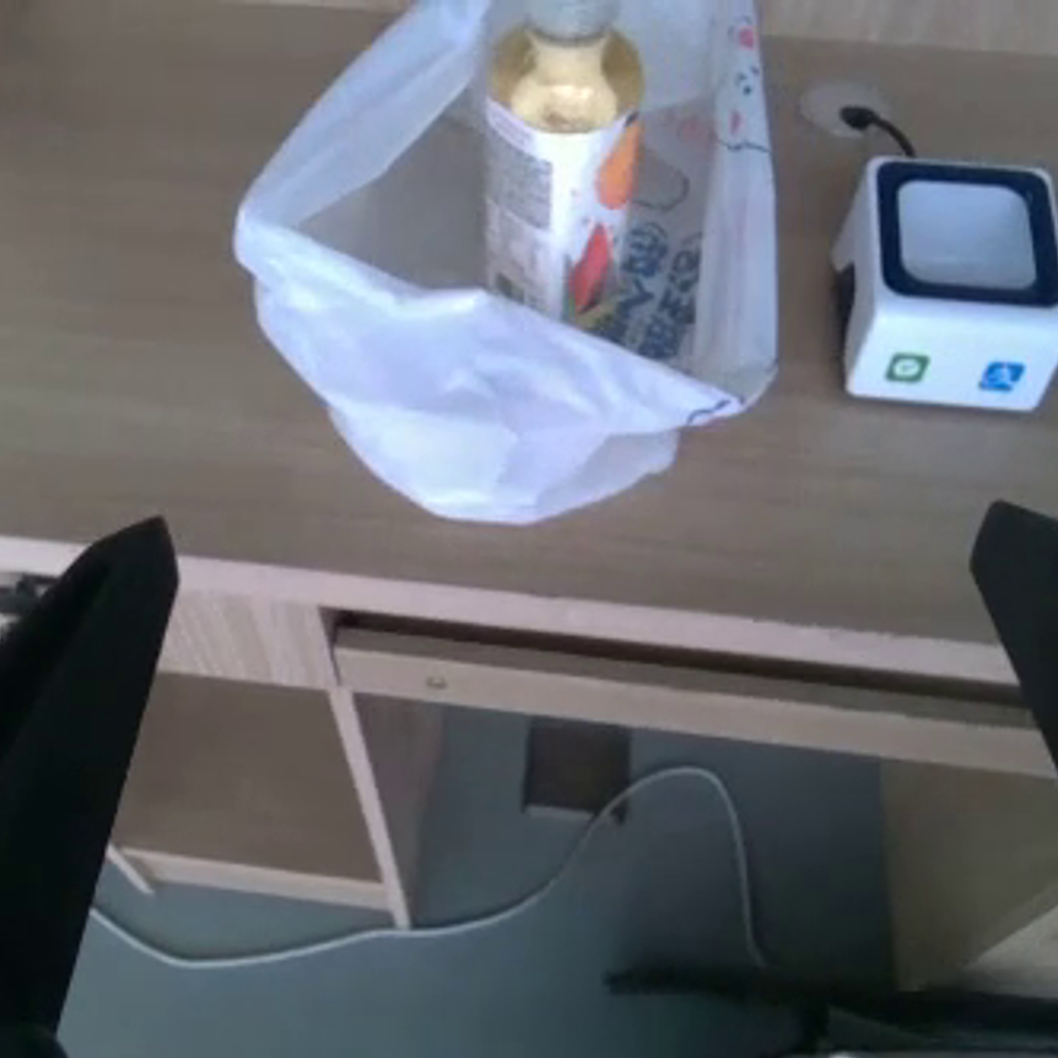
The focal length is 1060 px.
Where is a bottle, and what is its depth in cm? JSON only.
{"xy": [570, 65], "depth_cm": 43.6}
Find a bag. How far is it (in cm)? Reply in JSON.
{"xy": [513, 414], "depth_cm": 42.0}
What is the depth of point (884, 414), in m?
0.52
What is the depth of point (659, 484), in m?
0.50
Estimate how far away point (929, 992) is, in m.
1.02
